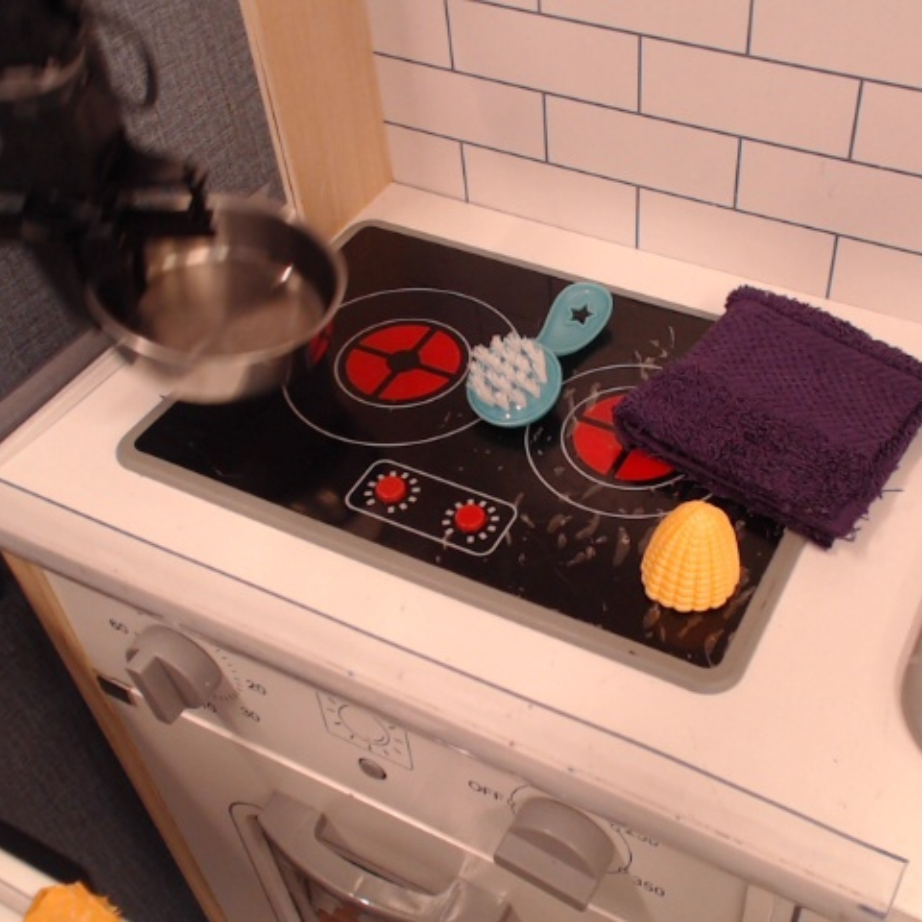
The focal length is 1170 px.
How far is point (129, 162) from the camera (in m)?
0.44
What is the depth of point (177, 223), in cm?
44.8
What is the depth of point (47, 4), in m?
0.39
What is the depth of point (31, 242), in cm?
44.1
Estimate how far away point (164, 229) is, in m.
0.45
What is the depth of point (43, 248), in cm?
44.3
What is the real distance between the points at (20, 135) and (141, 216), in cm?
5.1
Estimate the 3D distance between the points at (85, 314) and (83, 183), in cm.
6.3
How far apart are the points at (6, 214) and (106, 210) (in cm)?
4.1
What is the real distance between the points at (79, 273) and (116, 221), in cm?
3.7
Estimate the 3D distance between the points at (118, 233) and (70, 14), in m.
0.08
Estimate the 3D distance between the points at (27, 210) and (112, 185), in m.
0.04
